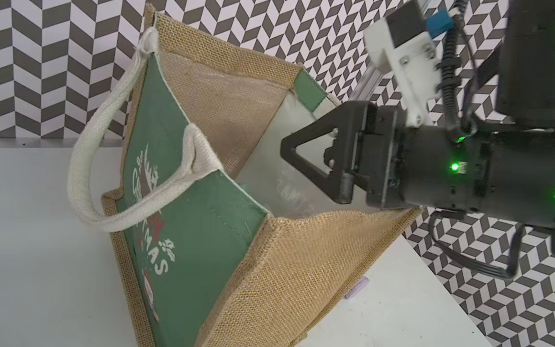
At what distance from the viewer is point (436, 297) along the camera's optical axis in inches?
23.19

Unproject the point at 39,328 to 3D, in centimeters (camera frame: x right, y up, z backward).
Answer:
(-20.8, -12.8, -29.1)

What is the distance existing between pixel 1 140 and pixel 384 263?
60.0 cm

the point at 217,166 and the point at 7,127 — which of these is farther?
the point at 7,127

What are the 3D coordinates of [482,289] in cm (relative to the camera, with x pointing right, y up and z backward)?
(41.9, -22.2, -62.9)

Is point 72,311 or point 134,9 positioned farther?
point 134,9

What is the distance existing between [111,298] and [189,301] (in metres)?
0.15

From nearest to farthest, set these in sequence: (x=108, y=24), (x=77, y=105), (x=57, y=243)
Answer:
(x=57, y=243) → (x=108, y=24) → (x=77, y=105)

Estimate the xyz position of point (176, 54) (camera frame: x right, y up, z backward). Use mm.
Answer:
(-93, 104, -309)

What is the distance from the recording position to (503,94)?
17.7 centimetres

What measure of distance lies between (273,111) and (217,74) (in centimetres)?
9.3

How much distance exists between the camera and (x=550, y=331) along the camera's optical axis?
21.67 inches

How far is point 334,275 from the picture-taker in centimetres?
27.0

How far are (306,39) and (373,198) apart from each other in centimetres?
44.3

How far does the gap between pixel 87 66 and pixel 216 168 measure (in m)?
0.33

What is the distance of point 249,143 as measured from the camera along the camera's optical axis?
1.407 feet

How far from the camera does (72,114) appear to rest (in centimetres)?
44.2

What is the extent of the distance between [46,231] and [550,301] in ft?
2.56

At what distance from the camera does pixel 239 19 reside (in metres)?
0.49

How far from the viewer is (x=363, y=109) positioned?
0.22 metres

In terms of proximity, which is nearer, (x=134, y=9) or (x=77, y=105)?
(x=134, y=9)

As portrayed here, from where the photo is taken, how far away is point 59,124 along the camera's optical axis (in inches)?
17.25

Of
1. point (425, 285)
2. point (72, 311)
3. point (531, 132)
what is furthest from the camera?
point (425, 285)
